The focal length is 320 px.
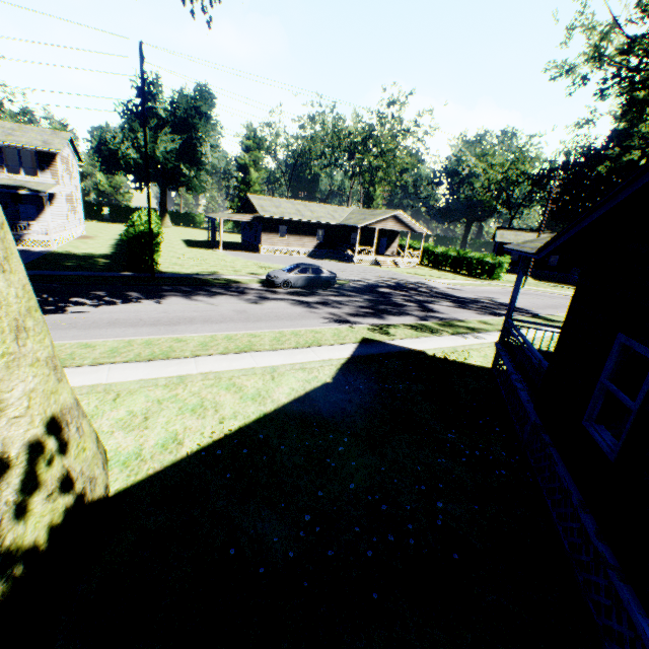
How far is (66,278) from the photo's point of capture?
1802cm

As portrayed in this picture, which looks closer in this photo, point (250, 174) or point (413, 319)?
point (413, 319)

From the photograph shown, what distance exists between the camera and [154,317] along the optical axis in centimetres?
1375

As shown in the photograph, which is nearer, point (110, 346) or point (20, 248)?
point (110, 346)

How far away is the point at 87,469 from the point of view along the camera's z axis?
4.70 m

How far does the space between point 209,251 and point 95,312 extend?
23727mm

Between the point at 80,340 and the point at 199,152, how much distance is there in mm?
62187

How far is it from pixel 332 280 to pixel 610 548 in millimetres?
20069

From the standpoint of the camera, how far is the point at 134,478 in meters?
5.76

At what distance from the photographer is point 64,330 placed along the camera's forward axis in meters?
11.6

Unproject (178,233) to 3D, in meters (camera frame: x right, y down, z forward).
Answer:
(-24.03, -14.99, 53.59)

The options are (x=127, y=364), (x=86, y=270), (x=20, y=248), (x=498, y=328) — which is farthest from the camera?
(x=20, y=248)

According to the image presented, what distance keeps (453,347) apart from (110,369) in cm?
1254

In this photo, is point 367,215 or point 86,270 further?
point 367,215

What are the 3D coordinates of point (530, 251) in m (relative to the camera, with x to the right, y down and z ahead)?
(5.19, -1.82, 8.16)

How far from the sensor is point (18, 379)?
3684mm

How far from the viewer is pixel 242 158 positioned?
62656mm

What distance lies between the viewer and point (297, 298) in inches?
775

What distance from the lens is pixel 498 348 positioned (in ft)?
37.4

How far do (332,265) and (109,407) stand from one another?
3056cm

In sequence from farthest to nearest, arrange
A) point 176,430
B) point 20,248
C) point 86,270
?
point 20,248 > point 86,270 > point 176,430

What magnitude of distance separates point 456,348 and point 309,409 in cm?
830

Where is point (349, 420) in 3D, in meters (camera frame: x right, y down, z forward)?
(0.62, 2.40, 8.14)
